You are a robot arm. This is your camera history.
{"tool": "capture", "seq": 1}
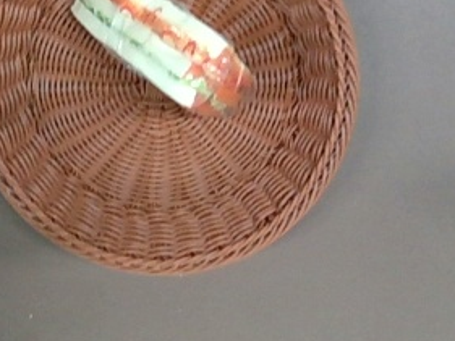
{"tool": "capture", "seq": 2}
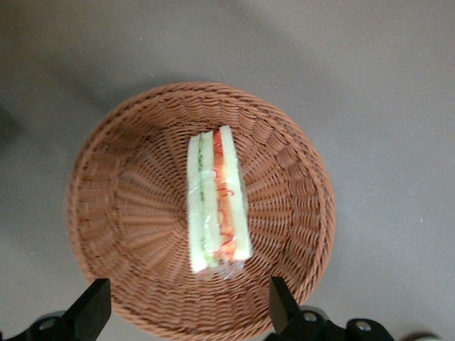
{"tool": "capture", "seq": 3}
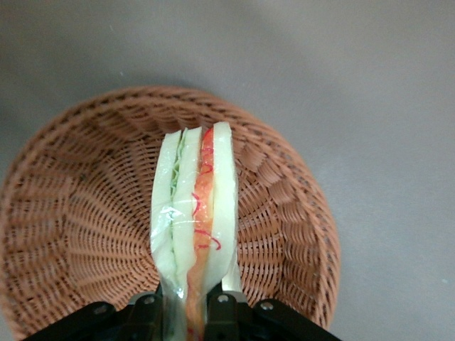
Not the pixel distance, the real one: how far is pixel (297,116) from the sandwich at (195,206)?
15.6 cm

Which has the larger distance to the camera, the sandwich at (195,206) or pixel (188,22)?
pixel (188,22)

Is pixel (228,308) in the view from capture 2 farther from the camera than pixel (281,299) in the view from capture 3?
yes

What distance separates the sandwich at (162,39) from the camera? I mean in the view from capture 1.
40.3 cm

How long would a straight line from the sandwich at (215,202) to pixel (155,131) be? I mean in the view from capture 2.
13.2 cm

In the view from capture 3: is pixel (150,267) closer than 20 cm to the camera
no

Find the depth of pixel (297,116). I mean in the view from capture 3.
25.6 cm

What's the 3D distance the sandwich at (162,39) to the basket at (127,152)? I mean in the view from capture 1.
13.9 cm

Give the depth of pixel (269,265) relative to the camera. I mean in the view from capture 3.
26.0 cm

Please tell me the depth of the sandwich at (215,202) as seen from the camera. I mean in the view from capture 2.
24.3 cm

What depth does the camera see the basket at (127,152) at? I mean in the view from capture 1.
51.6 cm

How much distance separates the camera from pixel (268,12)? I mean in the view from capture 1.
49.7 cm

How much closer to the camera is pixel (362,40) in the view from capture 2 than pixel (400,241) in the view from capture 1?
26.7 cm

